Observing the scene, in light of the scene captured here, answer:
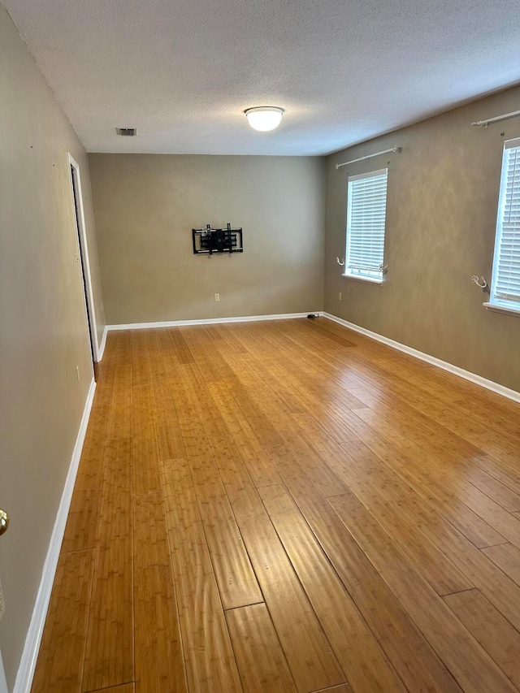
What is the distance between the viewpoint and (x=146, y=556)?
6.80 ft

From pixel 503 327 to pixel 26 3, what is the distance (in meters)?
3.79

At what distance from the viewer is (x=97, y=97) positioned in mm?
3547

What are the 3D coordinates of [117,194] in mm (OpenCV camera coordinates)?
(-1935, -2062, 6418)

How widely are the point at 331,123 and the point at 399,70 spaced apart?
5.48ft

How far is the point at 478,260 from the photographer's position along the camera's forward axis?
13.5 feet

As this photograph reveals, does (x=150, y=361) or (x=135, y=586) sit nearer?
(x=135, y=586)

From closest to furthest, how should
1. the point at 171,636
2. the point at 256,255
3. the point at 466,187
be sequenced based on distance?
the point at 171,636
the point at 466,187
the point at 256,255

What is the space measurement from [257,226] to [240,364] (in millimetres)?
2841

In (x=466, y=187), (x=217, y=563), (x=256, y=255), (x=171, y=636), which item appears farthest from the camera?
(x=256, y=255)

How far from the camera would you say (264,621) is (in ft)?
5.66

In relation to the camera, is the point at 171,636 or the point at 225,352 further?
the point at 225,352

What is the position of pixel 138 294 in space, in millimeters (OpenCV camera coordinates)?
(-1743, -746, 6785)

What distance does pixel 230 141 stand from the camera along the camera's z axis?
5.62 m

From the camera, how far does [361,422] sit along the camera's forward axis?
347 centimetres

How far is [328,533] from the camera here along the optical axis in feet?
7.25

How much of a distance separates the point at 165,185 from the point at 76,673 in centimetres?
606

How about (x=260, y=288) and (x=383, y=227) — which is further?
(x=260, y=288)

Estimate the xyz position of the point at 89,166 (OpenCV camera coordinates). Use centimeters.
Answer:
(-224, -237, 623)

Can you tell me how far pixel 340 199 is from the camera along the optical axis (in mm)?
6707

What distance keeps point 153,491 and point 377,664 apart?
1449mm

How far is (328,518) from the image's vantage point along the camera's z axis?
2.32 metres

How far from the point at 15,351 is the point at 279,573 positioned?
136 centimetres
